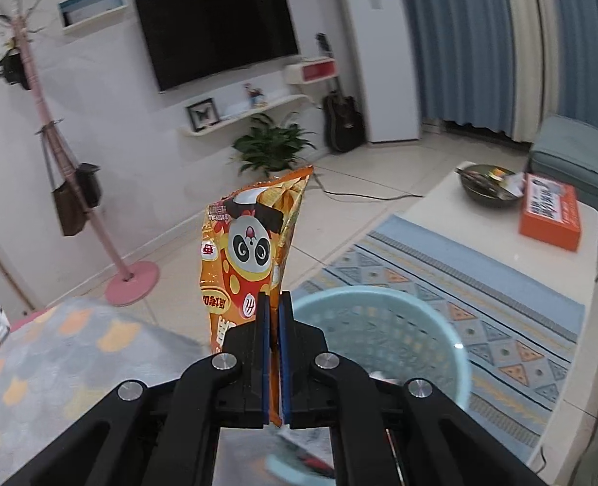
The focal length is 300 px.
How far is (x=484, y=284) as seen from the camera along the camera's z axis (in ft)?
2.140

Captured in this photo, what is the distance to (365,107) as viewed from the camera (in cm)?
227.8

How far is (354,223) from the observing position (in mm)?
1643

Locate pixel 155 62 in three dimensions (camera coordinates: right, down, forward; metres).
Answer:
(-0.778, -0.996, 1.294)

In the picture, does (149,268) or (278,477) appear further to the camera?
(149,268)

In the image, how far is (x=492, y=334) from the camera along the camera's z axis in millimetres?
541

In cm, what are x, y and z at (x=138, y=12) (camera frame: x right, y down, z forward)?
(-84.8, -125.8, 109.1)

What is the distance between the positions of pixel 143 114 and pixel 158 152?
0.249m

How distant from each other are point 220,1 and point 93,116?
1.043m

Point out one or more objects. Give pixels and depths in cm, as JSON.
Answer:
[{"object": "white fridge", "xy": [377, 45], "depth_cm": 191.7}, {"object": "panda snack bag", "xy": [247, 249], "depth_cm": 14.0}]

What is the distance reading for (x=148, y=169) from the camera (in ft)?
5.143

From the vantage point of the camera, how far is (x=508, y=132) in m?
1.890

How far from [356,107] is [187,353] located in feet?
8.395

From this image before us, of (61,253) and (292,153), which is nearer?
(61,253)

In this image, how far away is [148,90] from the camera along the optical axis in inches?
54.57

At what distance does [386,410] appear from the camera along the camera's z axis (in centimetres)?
6.9

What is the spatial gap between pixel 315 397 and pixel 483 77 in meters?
2.662

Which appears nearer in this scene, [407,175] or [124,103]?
[124,103]
